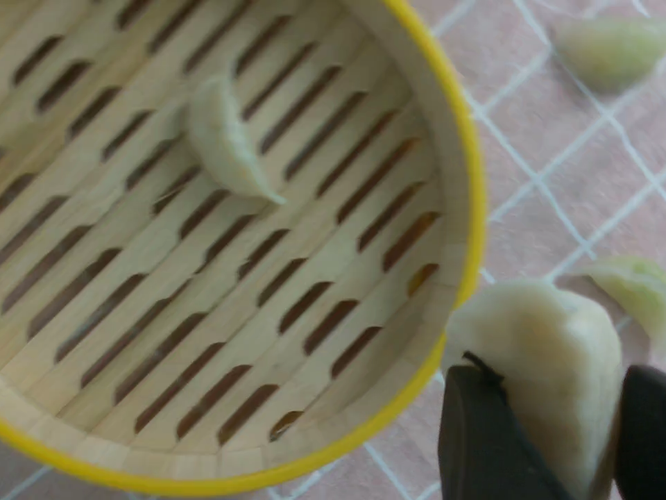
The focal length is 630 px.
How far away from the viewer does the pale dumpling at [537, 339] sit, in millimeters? Roughly 102 mm.
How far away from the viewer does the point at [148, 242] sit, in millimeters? Roughly 257 mm.
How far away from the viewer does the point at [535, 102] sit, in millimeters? Roughly 321 mm.
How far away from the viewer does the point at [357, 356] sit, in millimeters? Roughly 264 mm.
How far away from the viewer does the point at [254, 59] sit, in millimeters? Roughly 262 mm.
